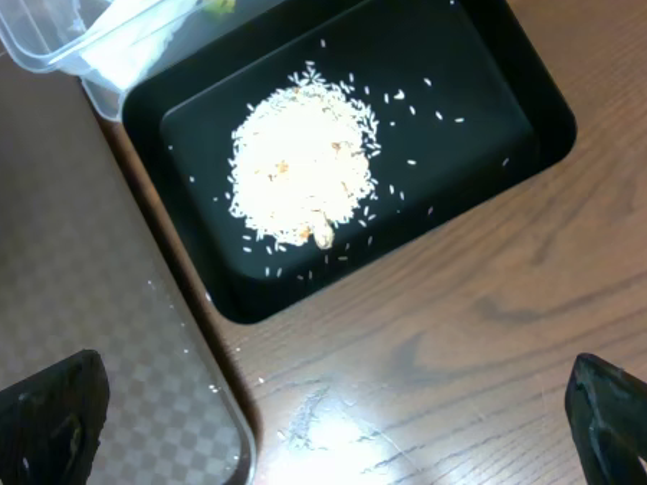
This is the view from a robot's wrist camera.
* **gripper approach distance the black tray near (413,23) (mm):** 311
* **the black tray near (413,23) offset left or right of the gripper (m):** 0.060 to the right
